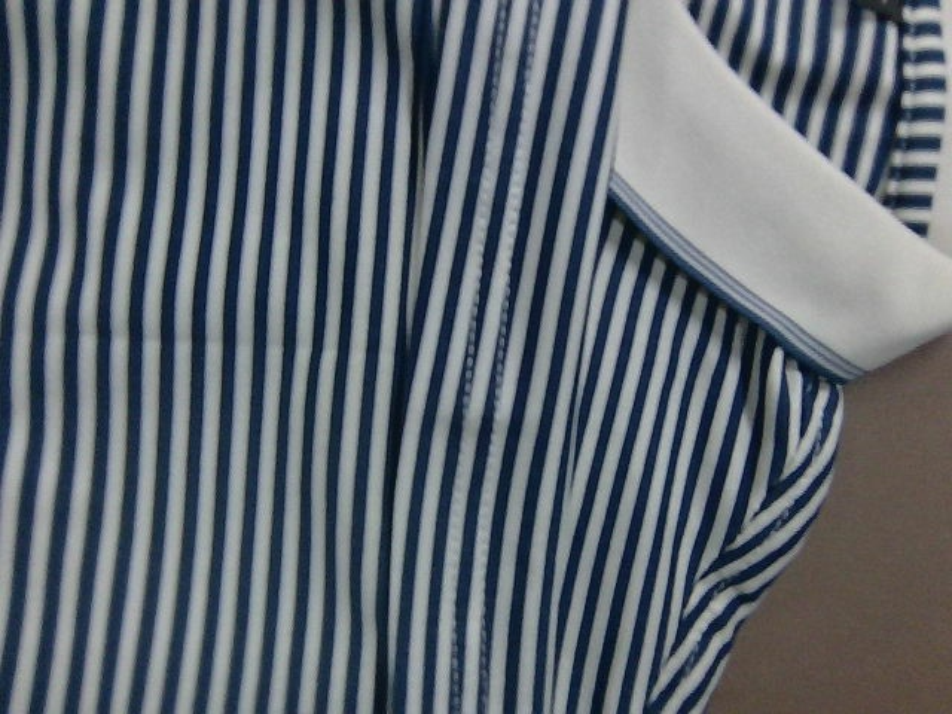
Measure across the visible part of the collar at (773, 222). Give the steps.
Actual size ≈ 9.3 cm
Opposite edges: (619, 76), (909, 350)
Apparent size = √((909 - 619)² + (350 - 76)²) = 399 px
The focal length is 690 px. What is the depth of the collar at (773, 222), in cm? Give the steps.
Depth = focal length · actual size / apparent size = 690 · 9.3 / 399 = 16.1 cm
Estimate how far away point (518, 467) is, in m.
0.152
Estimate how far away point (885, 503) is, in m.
0.175
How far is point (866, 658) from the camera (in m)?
0.176
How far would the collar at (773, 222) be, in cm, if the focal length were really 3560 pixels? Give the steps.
Depth = focal length · actual size / apparent size = 3560 · 9.3 / 399 = 83.0 cm
